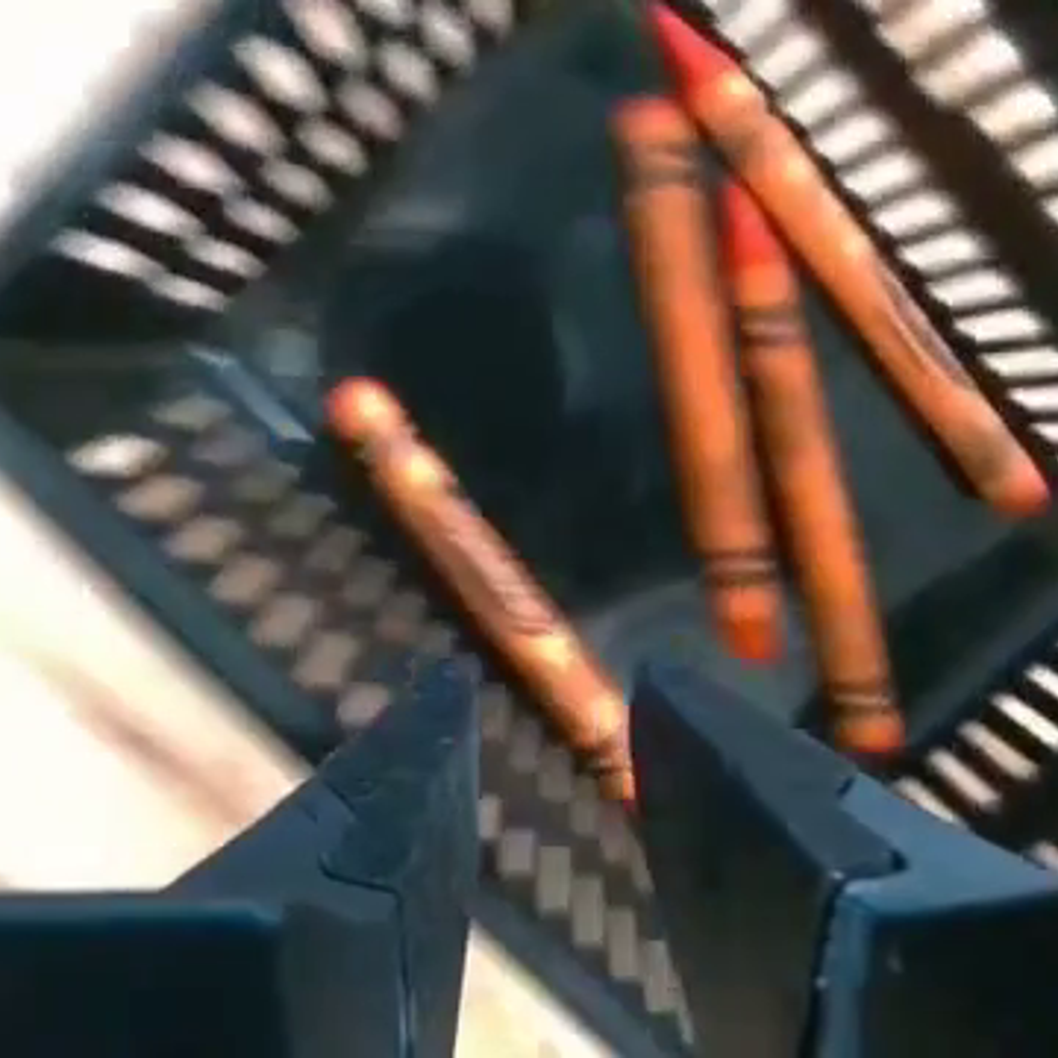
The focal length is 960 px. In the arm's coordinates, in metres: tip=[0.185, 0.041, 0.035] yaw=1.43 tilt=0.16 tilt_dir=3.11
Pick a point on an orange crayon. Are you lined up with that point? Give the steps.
Orange crayon: pixel (459, 574)
Going straight down, the gripper lands at: (550, 596)
Error right in the picture ≈ -0.014 m
Error up in the picture ≈ 0.004 m
Picture right, in the arm's axes = (cos(yaw), sin(yaw)) = (cos(1.43), sin(1.43)) = (0.140, 0.990)
Picture up, in the arm's axes = (-sin(yaw), cos(yaw)) = (-0.990, 0.140)
Move = error right * picture right + error up * picture up = -0.014 * (0.140, 0.990) + 0.004 * (-0.990, 0.140) = (-0.006, -0.013) m
Target = tip + move = (0.185, 0.041) + (-0.006, -0.013) = (0.179, 0.028) m
Length of the move = sqrt((-0.006)^2 + (-0.013)^2) = 0.014 m
Lined up (within 0.02 m)? 0.014 < 0.02, so yes
